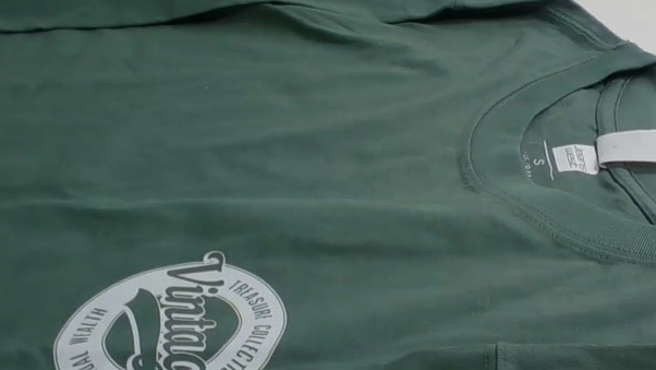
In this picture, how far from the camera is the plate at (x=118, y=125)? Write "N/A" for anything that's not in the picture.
N/A

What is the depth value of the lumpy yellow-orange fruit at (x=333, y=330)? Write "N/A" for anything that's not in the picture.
N/A

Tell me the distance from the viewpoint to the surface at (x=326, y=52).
55.5 cm.

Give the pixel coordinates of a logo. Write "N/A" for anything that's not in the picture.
(x=170, y=320)

